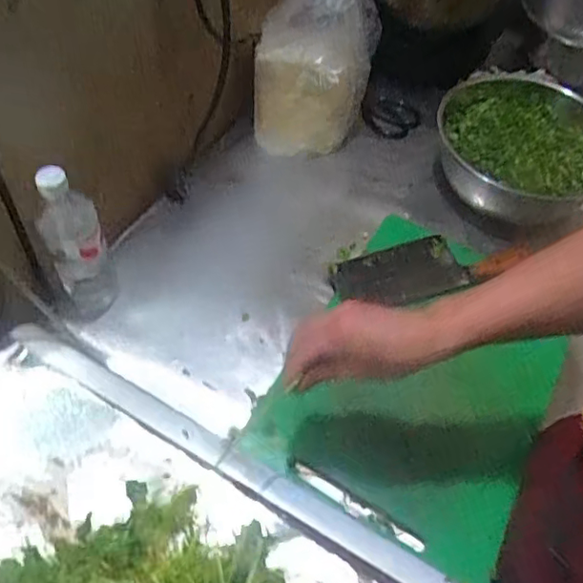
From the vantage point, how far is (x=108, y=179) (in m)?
1.014

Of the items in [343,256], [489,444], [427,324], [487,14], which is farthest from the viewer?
[487,14]

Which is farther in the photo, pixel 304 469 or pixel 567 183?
pixel 567 183

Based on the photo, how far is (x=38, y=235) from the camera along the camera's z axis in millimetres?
689

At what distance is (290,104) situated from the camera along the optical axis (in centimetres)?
92.1

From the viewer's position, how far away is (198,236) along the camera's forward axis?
917 mm

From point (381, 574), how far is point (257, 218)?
1.938 feet

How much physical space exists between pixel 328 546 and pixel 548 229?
592mm

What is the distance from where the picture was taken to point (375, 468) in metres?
0.710

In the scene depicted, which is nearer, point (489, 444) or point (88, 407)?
point (88, 407)

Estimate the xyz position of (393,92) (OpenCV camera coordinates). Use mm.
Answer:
(188, -368, 1028)

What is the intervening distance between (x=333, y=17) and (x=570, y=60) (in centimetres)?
58.1

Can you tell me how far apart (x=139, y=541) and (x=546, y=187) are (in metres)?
0.759

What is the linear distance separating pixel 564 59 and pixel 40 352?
1.094m

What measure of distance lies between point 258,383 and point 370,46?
57.6 centimetres

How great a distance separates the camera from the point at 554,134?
93.0cm

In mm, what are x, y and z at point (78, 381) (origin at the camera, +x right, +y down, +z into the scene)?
(-248, 104, 677)

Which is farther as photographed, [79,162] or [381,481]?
[79,162]

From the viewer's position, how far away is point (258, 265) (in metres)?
0.871

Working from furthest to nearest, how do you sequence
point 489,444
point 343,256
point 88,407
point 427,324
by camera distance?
point 343,256, point 489,444, point 88,407, point 427,324

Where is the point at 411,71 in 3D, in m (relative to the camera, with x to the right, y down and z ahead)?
(0.224, -0.411, 1.036)

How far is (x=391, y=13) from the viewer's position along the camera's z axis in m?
0.924

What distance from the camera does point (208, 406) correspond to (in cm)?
78.1
